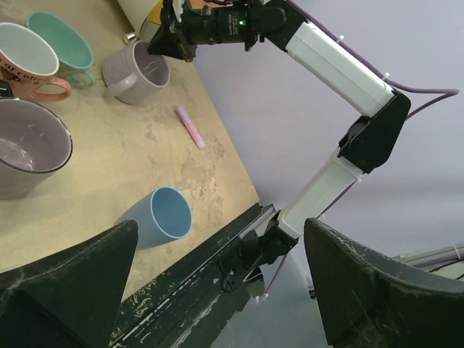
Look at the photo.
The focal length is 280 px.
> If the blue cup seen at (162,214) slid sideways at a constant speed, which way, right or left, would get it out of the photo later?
right
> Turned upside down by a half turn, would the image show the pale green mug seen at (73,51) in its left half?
no
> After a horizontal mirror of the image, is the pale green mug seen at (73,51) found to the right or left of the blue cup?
right
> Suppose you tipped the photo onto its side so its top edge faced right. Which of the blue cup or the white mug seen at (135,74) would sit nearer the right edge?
the white mug
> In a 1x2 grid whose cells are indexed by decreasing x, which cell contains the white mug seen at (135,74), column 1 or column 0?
column 1
